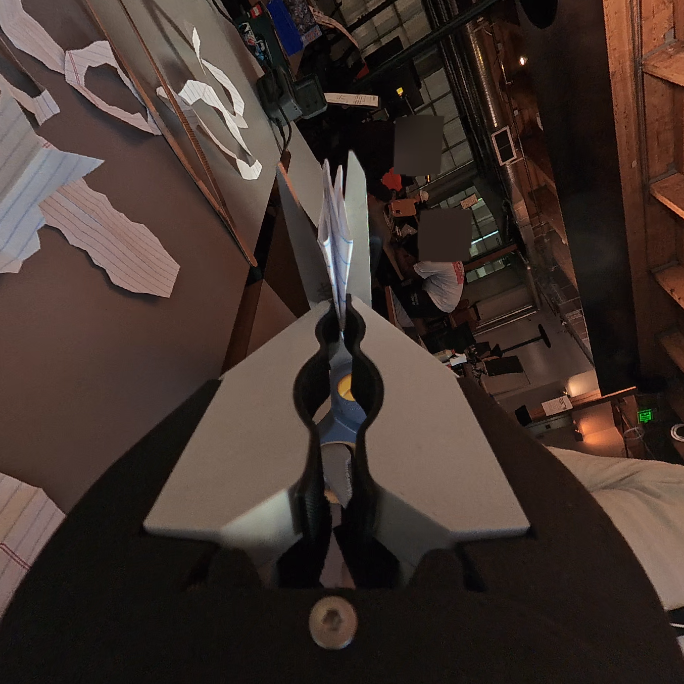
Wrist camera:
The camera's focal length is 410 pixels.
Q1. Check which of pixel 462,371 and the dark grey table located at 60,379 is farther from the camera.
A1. pixel 462,371

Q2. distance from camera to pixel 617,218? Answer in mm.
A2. 4530 mm

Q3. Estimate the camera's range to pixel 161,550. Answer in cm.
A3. 6.2 cm

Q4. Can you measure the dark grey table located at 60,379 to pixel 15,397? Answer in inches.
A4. 0.9 in

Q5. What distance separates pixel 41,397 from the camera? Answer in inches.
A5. 7.3 in

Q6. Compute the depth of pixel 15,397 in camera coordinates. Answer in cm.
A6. 17.6 cm

